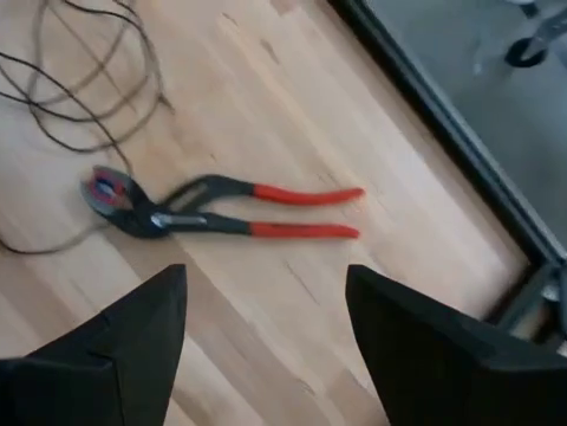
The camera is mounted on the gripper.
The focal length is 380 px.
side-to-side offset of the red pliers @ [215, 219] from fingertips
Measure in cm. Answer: 2.6 cm left
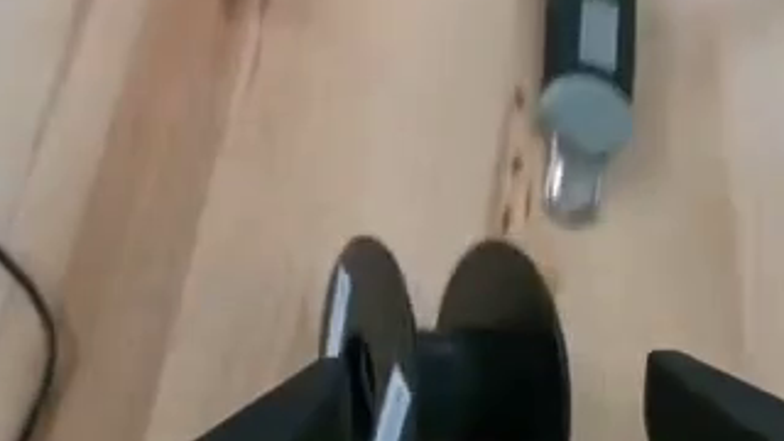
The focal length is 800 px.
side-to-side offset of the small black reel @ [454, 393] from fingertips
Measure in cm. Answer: 0.3 cm left
